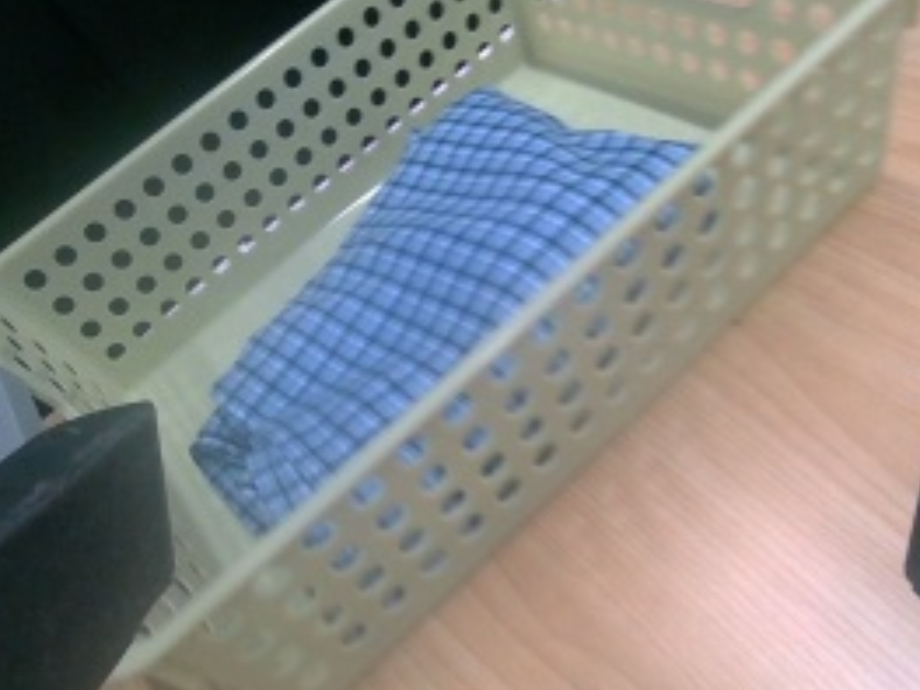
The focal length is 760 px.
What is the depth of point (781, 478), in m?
0.219
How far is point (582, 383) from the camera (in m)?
0.214
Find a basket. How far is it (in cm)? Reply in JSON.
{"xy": [117, 306], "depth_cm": 32.9}
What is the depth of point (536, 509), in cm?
23.9
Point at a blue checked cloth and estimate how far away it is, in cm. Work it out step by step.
Pixel: (508, 190)
Opposite edges: (198, 465), (570, 130)
Size in pixels = sqrt((570 - 198)**2 + (465 - 130)**2) = 501 px
True size ~ 18.7 cm
Distance from the camera = focal length * true size / size in pixels = 760 * 18.7 / 501 = 28.4 cm
